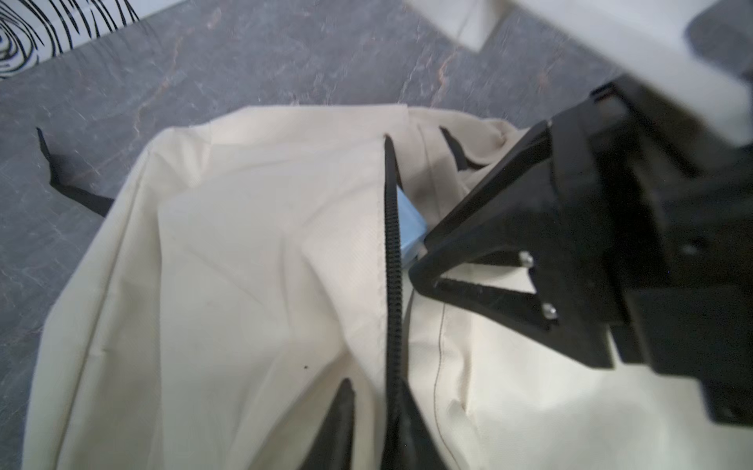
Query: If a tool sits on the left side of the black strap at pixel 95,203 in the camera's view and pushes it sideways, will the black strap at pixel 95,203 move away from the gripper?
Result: No
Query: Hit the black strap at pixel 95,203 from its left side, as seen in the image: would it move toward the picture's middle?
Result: Yes
